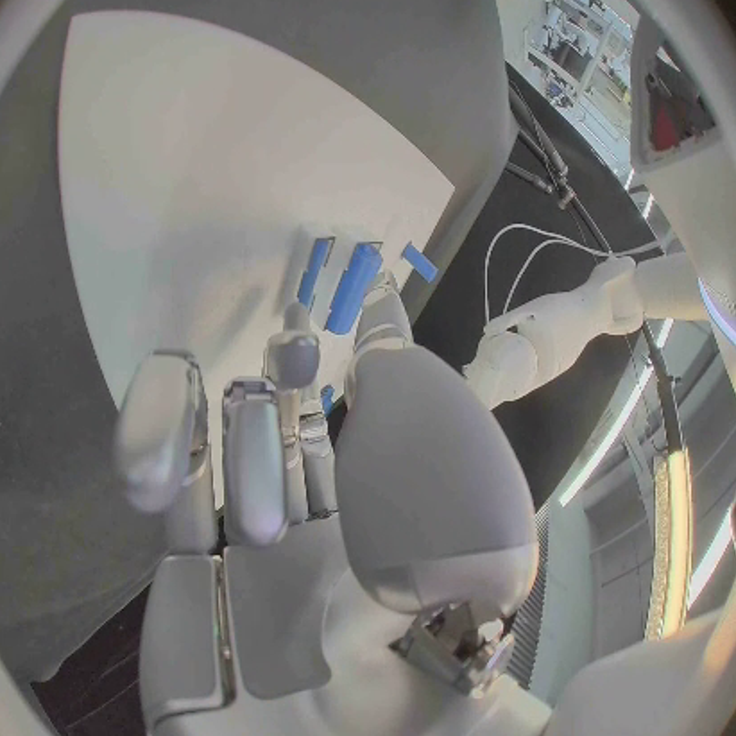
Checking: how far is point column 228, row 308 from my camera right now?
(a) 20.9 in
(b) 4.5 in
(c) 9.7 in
b
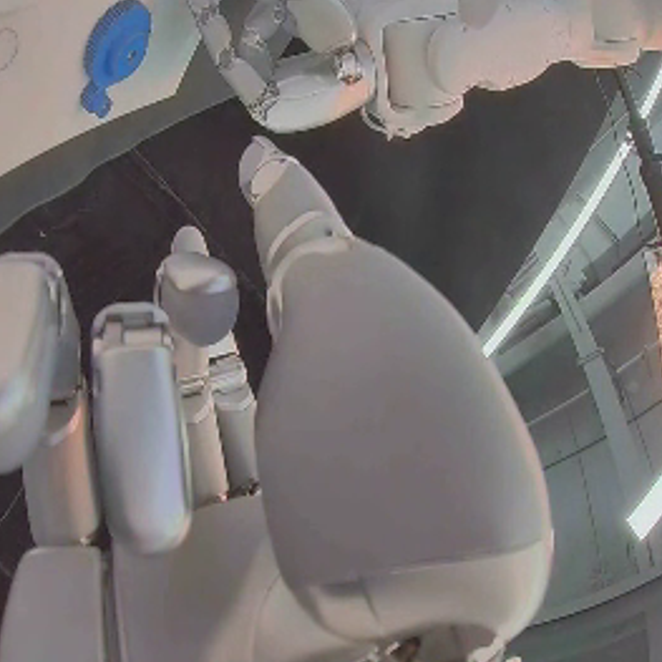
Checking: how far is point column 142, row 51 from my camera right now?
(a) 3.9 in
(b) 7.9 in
b
